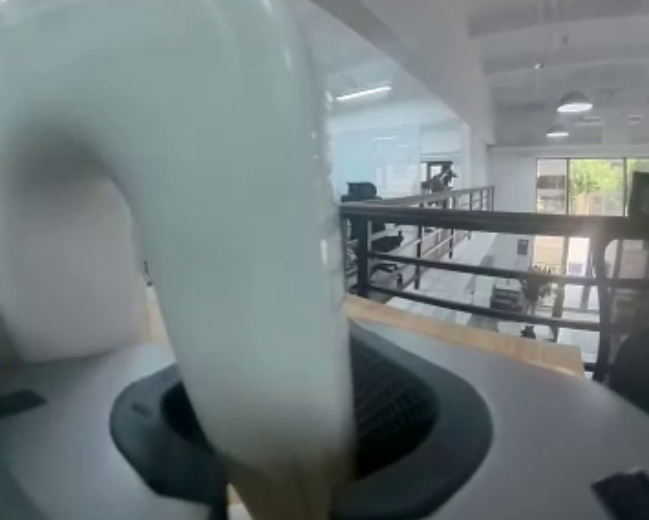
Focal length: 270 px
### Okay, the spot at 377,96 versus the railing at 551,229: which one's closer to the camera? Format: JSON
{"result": "railing at 551,229"}

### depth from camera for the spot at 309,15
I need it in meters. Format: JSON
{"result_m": 3.107}

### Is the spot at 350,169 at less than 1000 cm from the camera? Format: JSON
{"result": true}

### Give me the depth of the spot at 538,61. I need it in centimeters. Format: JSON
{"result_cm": 367.2}

